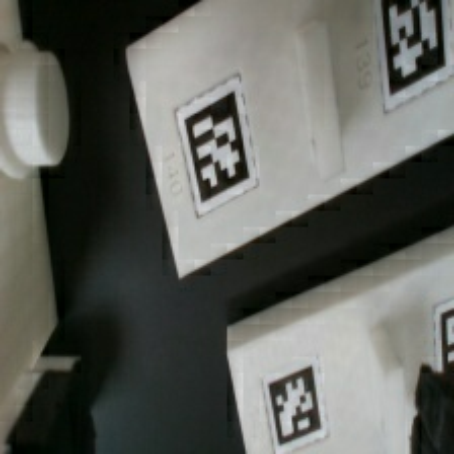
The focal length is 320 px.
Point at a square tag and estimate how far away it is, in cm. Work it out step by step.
Position in the image: (215, 132)
Edge pixels: (186, 153), (249, 140)
Size in pixels = sqrt((249 - 186)**2 + (153 - 140)**2) = 64 px
Actual size ~ 2.5 cm
Depth = focal length * actual size / size in pixels = 320 * 2.5 / 64 = 12.5 cm
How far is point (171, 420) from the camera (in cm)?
16.2
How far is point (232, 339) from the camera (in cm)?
14.5
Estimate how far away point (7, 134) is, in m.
0.096
